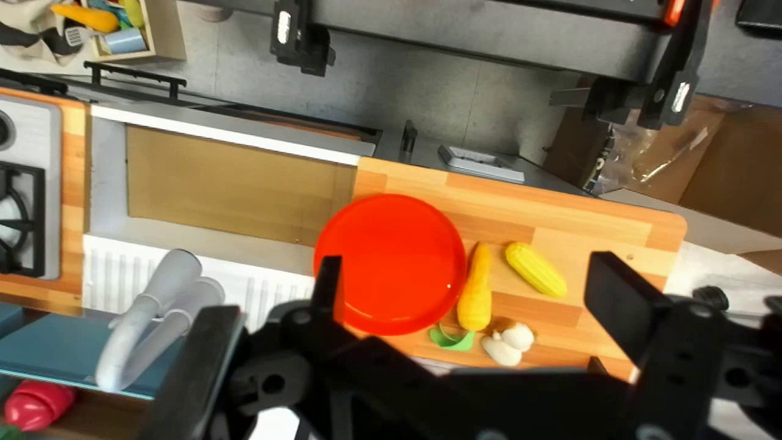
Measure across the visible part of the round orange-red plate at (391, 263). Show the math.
Physical span ≈ 18.4 cm
Edges: (360, 198), (422, 329)
Apparent span = √((422 − 360)² + (329 − 198)²) = 145 px
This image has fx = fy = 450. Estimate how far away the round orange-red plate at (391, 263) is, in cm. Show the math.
Distance from the camera = focal length × physical span / apparent span = 450 × 18.4 / 145 = 57.1 cm
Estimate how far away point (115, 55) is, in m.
0.96
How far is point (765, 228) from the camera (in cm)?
82.2
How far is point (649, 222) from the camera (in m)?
0.54
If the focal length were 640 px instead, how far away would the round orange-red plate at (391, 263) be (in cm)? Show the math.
Distance from the camera = focal length × physical span / apparent span = 640 × 18.4 / 145 = 81.2 cm
